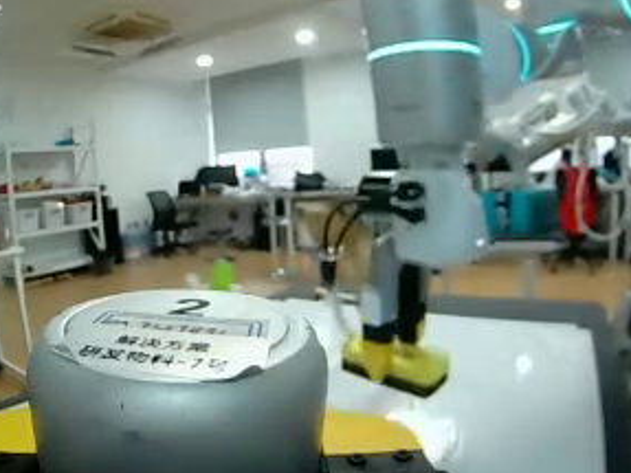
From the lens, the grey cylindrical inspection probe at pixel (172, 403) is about 6.0 centimeters away.
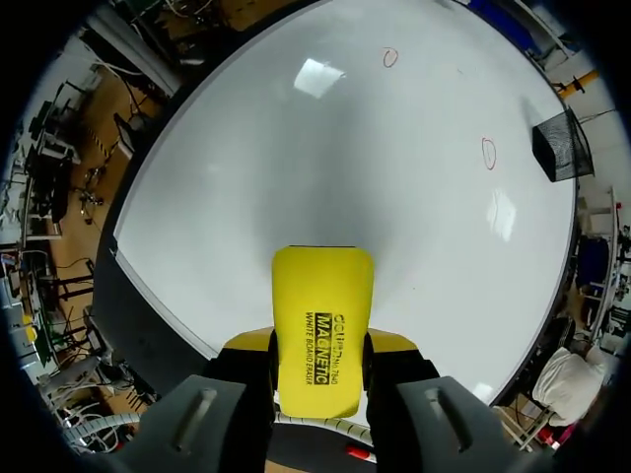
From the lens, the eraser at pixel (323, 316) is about 8.7 centimeters away.
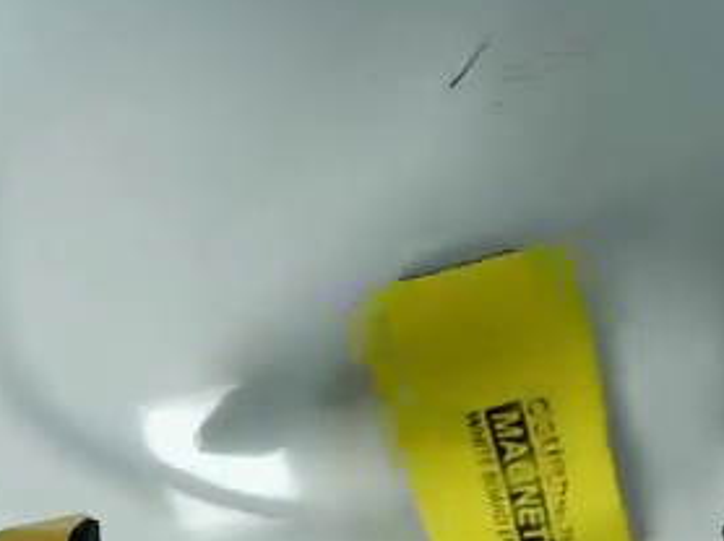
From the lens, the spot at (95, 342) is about 15.3 centimeters away.
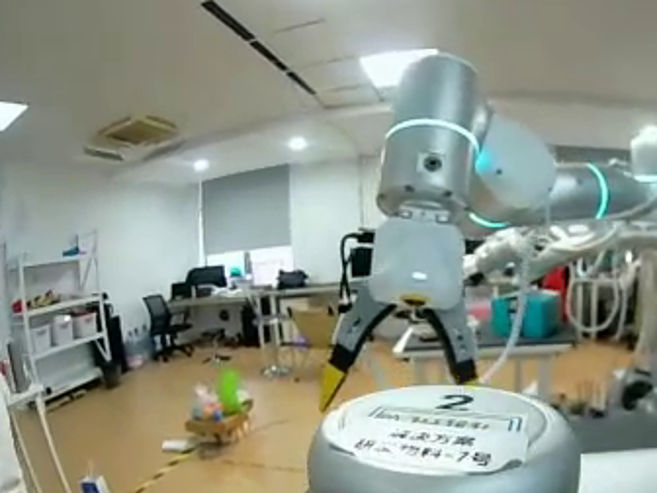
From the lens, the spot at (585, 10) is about 195.9 centimeters away.
